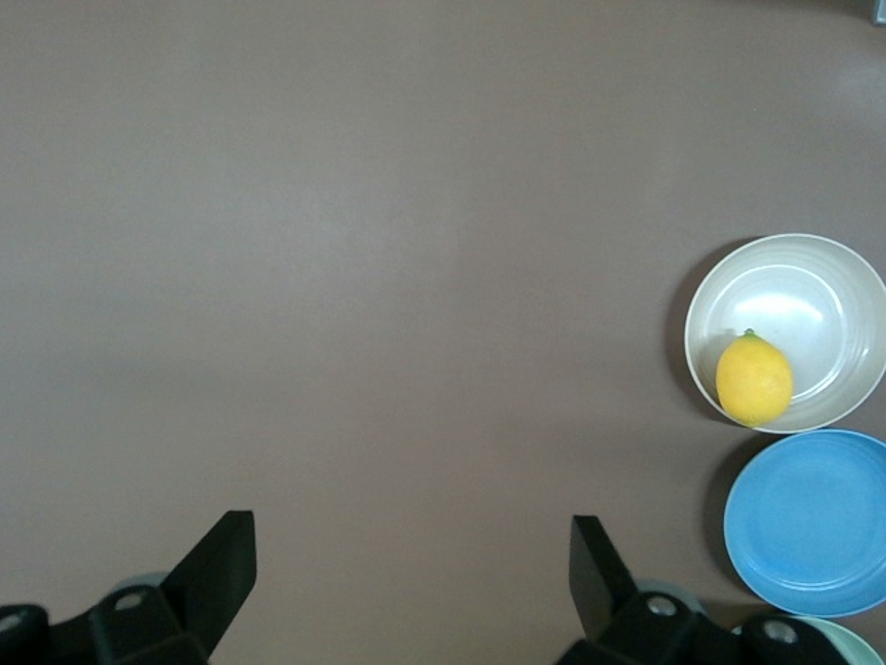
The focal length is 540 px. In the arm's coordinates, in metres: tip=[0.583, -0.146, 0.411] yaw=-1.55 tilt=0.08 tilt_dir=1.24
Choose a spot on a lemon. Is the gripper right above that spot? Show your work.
Lemon: pixel (755, 377)
Going straight down, the gripper lands at: (467, 373)
Gap right in the image ~ 0.271 m
Gap up in the image ~ 0.001 m
Image right, in the arm's axes = (cos(yaw), sin(yaw)) = (cos(-1.55), sin(-1.55)) = (0.021, -1.000)
Image up, in the arm's axes = (-sin(yaw), cos(yaw)) = (1.000, 0.021)
Move = gap right * image right + gap up * image up = 0.271 * (0.021, -1.000) + 0.001 * (1.000, 0.021) = (0.007, -0.271) m
Goal = tip + move = (0.583, -0.146) + (0.007, -0.271) = (0.590, -0.417) m
Length of the move = sqrt(0.007**2 + (-0.271)**2) = 0.271 m
Lined up (within 0.02 m)? 0.271 >= 0.02, so no
